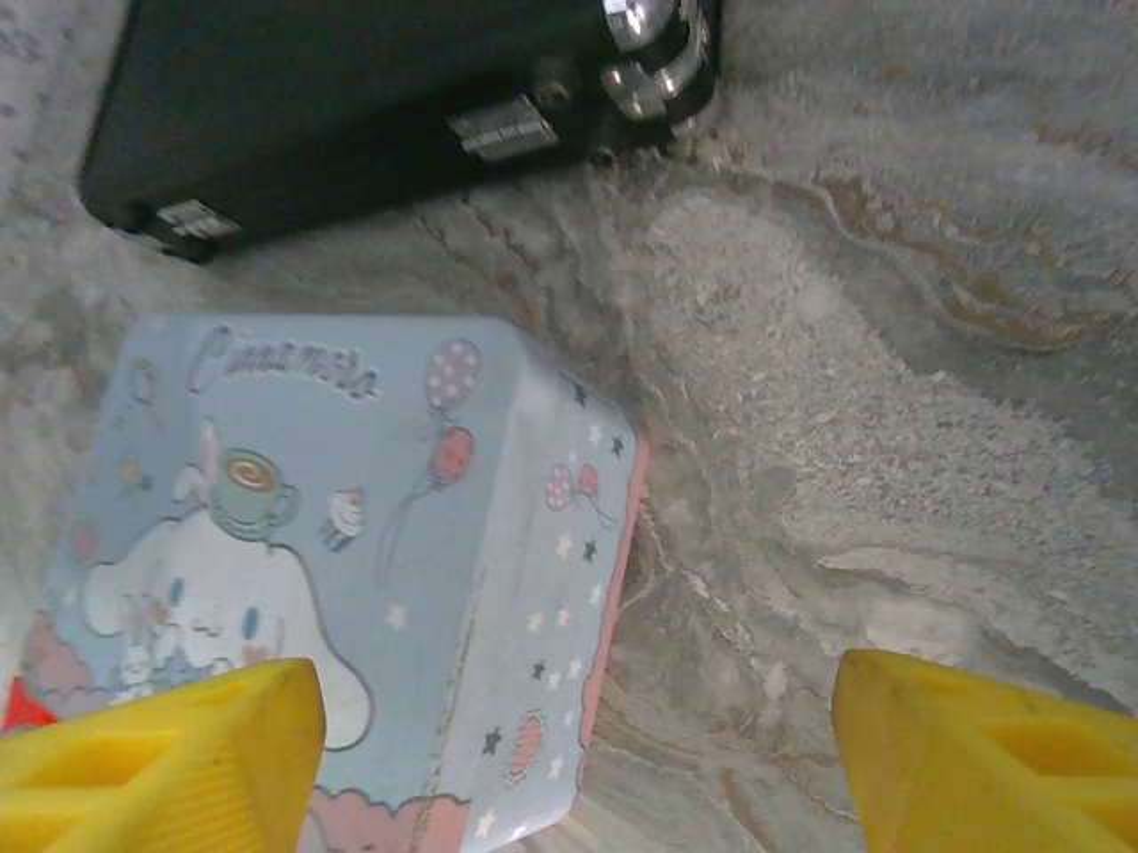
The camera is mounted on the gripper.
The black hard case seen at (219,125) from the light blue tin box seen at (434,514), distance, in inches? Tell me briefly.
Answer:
8.3 inches
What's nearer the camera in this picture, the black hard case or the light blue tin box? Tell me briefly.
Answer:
Going with the light blue tin box.
